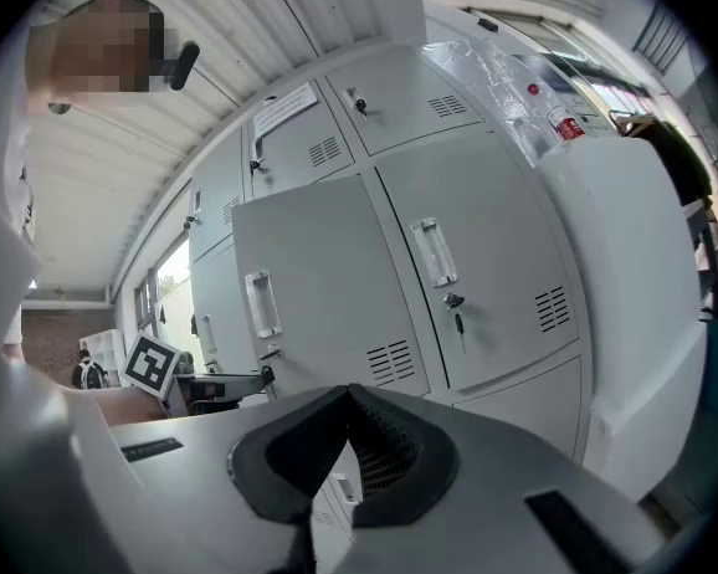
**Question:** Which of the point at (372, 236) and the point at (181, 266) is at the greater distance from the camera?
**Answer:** The point at (181, 266) is further.

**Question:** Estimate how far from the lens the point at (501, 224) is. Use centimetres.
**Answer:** Somewhere near 26.0 centimeters.

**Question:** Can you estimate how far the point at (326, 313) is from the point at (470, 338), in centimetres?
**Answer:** Somewhere around 23.1 centimeters.

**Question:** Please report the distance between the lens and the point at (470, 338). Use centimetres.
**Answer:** About 26.2 centimeters from the camera.

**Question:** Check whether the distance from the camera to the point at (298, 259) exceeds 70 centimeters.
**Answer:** no

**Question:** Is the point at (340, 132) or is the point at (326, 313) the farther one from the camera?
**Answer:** The point at (340, 132), by depth.

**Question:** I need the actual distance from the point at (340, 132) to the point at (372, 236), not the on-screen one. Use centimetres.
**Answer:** Straight line: 26.8 centimeters.

